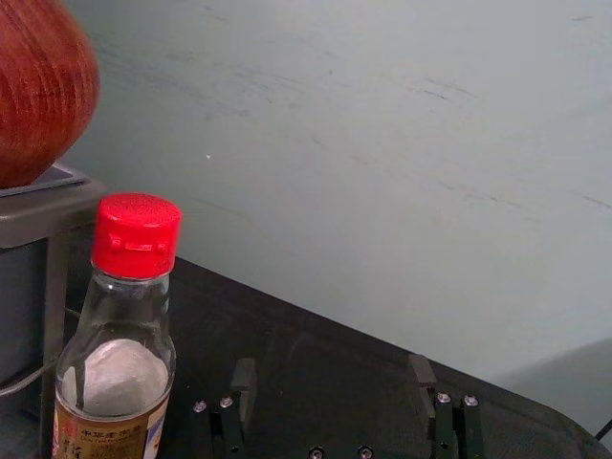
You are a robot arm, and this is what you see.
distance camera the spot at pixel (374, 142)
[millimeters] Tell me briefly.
In camera coordinates, the spot at pixel (374, 142) has a depth of 626 mm.

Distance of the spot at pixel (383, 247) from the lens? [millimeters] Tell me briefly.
Along the camera's viewing axis, the spot at pixel (383, 247) is 678 mm out.

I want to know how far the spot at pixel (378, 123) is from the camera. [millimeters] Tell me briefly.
Measured from the camera, the spot at pixel (378, 123) is 615 mm away.

